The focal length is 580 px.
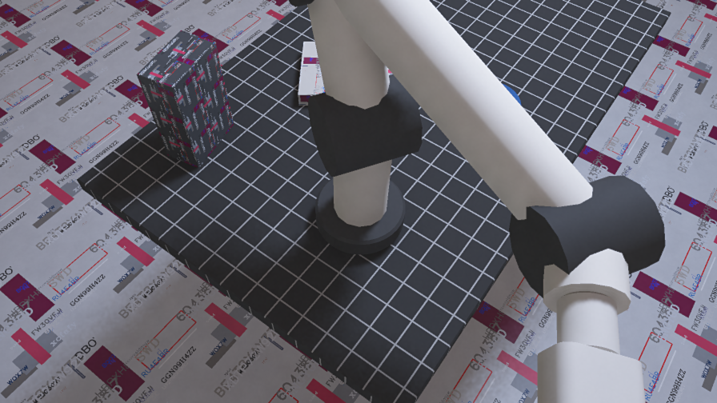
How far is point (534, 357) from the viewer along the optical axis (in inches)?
60.33

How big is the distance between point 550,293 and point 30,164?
181.7 cm

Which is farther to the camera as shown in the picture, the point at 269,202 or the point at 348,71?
the point at 269,202

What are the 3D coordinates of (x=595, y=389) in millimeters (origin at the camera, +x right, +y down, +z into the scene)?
(188, 149, 462)

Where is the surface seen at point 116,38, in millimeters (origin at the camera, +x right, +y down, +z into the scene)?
(-920, -619, 2214)

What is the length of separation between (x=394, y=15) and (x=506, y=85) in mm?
474

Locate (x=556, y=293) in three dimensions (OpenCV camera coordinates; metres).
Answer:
(0.181, 0.084, 0.531)

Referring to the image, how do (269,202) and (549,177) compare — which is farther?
(269,202)

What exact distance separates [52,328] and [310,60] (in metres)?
1.081

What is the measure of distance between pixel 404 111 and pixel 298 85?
401 mm

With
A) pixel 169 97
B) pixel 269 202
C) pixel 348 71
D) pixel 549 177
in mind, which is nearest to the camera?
pixel 549 177

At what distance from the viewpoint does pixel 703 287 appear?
1662 mm

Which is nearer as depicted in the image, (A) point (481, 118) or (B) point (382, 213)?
(A) point (481, 118)

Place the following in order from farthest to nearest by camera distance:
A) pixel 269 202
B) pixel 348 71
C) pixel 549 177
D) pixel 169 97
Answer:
pixel 269 202 > pixel 169 97 > pixel 348 71 > pixel 549 177

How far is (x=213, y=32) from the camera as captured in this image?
2.247 m

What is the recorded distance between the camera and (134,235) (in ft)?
5.640

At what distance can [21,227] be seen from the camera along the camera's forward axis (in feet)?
5.663

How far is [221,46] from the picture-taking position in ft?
7.221

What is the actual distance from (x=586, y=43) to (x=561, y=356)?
783 mm

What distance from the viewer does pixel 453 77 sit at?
55.2 centimetres

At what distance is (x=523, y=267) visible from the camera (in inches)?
23.45

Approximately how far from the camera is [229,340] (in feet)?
5.057

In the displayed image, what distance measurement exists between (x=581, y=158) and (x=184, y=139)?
146.5 cm
